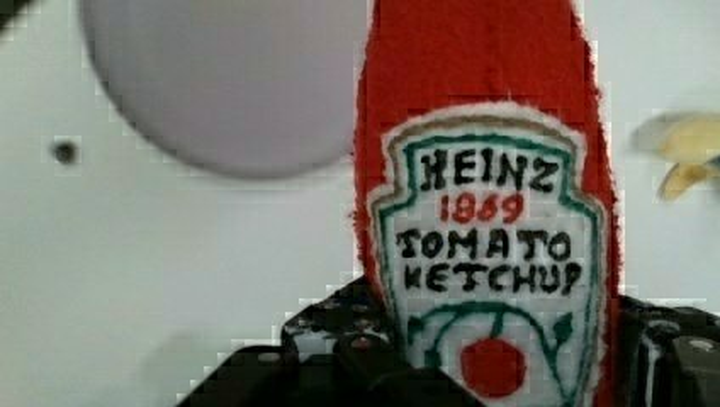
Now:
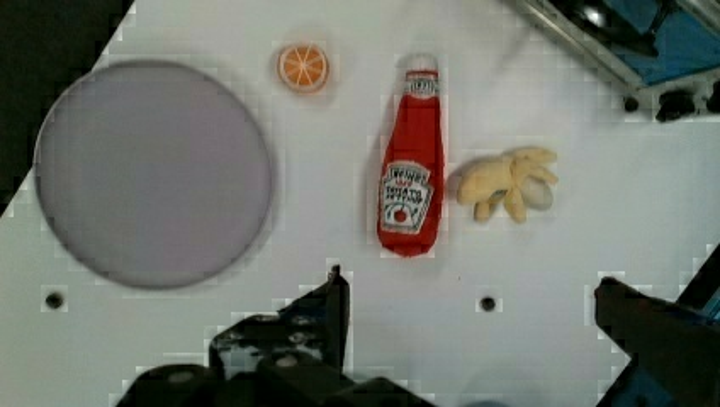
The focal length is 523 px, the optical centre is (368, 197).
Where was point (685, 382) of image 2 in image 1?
on the gripper
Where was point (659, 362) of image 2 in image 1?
on the gripper
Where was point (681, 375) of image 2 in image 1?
on the gripper
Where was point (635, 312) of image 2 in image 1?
on the gripper
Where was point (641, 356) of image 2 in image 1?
on the gripper
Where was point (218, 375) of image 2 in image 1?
on the gripper
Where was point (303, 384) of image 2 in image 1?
on the gripper
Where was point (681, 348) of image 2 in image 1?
on the gripper
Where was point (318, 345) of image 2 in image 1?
on the gripper
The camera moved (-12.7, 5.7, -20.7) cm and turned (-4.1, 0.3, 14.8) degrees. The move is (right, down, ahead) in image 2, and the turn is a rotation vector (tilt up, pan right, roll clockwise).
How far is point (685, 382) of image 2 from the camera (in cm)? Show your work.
Match in image 1: it moves with the camera, so can't triangulate
Depth: about 12.5 cm
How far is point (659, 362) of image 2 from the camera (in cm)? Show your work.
Match in image 1: it moves with the camera, so can't triangulate
Depth: about 13.7 cm
